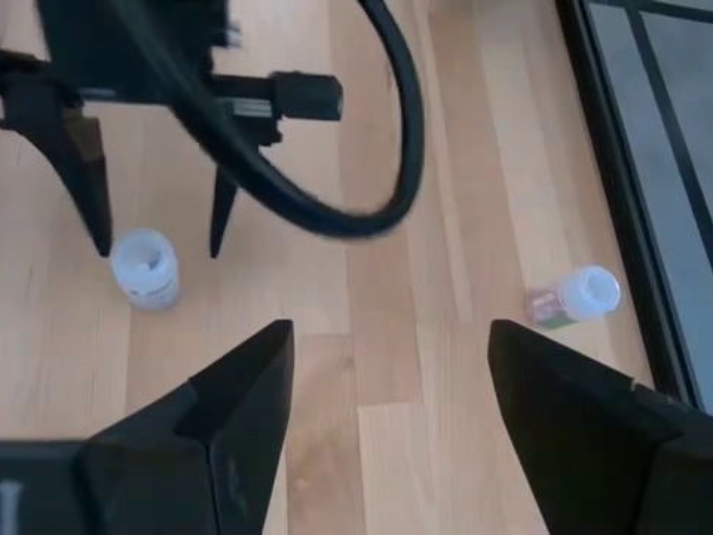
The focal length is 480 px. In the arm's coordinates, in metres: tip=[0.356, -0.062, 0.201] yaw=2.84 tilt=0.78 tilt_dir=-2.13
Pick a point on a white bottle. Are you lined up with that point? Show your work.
White bottle: pixel (144, 266)
Spot straight below the gripper: (278, 418)
Offset right in the image ≈ -0.081 m
Offset up in the image ≈ 0.069 m
Image right, in the arm's axes = (cos(yaw), sin(yaw)) = (cos(2.84), sin(2.84)) = (-0.955, 0.297)
Image up, in the arm's axes = (-sin(yaw), cos(yaw)) = (-0.297, -0.955)
Move = offset right × image right + offset up × image up = -0.081 × (-0.955, 0.297) + 0.069 × (-0.297, -0.955) = (0.057, -0.090) m
Target = tip + move = (0.356, -0.062) + (0.057, -0.090) = (0.413, -0.152) m
Distance to move = √(0.057² + (-0.090)²) = 0.107 m
Lined up (within 0.02 m)? 0.107 ≥ 0.02, so no
